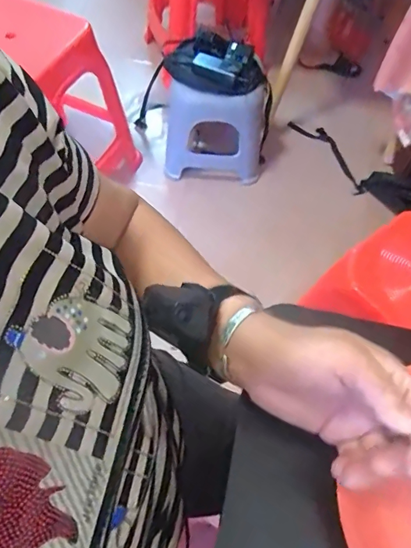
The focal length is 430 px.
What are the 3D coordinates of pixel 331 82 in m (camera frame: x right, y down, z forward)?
(0.527, -0.803, 1.807)

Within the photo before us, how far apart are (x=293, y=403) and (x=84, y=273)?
154 mm

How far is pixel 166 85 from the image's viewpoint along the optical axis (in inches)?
54.75

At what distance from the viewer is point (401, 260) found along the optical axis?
78.9cm

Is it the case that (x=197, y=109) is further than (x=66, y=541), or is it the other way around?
(x=197, y=109)

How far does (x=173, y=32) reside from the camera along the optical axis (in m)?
1.39

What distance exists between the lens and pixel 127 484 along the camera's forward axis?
27.2cm

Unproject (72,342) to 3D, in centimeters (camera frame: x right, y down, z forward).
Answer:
(-7.3, 3.8, 23.9)

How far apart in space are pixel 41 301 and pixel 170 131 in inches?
47.09

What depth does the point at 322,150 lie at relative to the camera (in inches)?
60.92

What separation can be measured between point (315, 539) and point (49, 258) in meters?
0.44

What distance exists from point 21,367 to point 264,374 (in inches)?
5.64

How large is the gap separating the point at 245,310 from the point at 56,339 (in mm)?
126

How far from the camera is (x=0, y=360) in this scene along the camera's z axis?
207 mm

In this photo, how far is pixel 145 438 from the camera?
291 millimetres

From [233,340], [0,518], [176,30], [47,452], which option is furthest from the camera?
[176,30]

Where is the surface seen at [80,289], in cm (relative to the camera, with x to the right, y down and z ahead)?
(-7.1, 0.9, 24.4)

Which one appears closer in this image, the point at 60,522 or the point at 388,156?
the point at 60,522

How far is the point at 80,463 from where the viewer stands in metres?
0.23

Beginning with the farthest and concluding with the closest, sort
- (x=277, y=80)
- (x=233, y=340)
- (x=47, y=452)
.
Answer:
(x=277, y=80)
(x=233, y=340)
(x=47, y=452)

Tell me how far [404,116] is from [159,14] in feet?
3.00

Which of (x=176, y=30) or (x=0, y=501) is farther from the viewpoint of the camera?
(x=176, y=30)

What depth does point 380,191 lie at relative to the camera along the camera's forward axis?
4.814ft
